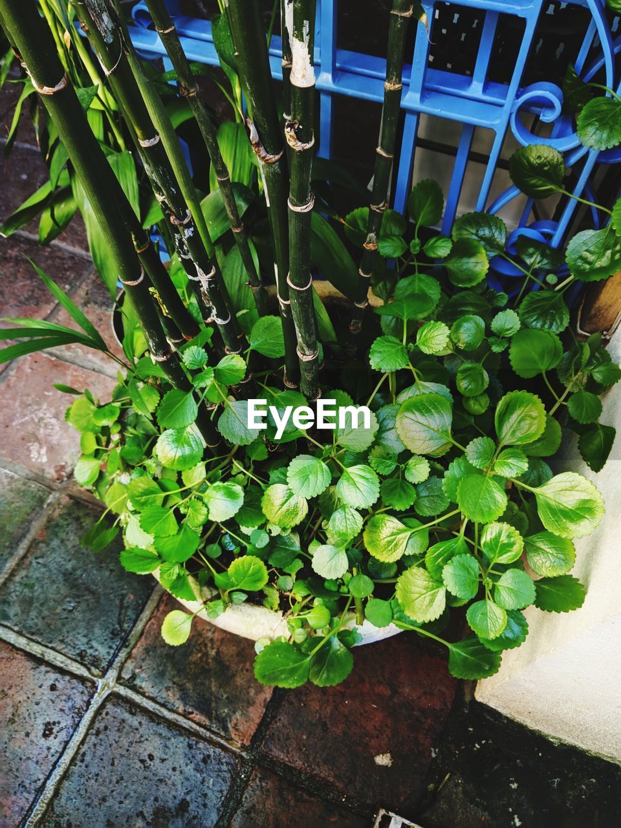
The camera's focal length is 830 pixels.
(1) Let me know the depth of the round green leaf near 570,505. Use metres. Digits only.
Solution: 0.667
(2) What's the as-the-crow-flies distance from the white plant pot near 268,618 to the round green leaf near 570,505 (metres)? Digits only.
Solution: 0.344
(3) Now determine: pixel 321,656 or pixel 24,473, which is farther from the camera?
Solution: pixel 24,473
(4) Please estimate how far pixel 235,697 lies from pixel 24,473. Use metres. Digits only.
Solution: 0.421
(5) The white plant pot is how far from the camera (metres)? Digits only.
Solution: 0.853
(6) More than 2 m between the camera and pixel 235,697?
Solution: No
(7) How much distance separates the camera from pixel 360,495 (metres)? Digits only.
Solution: 0.698
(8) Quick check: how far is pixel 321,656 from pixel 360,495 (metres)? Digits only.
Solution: 0.178
